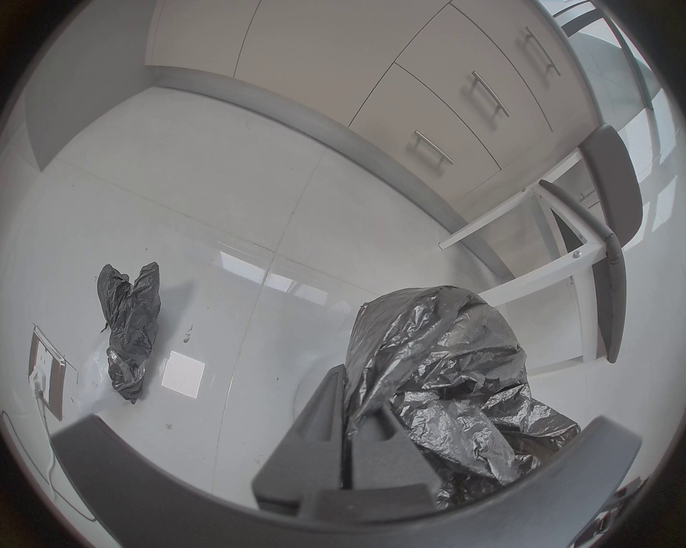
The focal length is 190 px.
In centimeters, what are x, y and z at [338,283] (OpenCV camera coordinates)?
(-0.8, 1.9, 36.9)

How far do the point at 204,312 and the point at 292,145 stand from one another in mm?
504

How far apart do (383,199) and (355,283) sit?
1.121 ft

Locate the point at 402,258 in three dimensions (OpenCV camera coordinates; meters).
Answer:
(0.171, -0.045, 0.508)

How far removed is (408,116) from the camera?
0.385 metres

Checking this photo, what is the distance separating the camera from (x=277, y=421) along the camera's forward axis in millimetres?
222

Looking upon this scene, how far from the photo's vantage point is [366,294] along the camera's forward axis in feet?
1.294

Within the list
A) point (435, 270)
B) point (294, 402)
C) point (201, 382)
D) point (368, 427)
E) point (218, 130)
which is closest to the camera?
point (368, 427)

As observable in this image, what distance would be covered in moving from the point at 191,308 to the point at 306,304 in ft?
0.614

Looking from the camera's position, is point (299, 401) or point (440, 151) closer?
point (299, 401)

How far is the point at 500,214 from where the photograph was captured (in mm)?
454

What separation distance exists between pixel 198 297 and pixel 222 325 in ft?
0.188

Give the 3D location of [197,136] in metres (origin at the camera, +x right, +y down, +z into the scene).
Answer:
(-0.366, -0.350, 0.320)

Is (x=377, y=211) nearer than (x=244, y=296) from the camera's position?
No

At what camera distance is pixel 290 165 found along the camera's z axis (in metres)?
0.432

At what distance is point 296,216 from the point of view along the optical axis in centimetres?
38.0

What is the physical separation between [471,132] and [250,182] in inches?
23.42

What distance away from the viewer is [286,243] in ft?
1.131

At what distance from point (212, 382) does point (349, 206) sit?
48.0 cm

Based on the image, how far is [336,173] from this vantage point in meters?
0.511

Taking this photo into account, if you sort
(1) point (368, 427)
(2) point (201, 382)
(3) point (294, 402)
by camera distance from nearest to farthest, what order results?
(1) point (368, 427) < (2) point (201, 382) < (3) point (294, 402)

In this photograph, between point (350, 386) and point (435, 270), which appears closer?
point (350, 386)

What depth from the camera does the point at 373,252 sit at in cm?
45.7
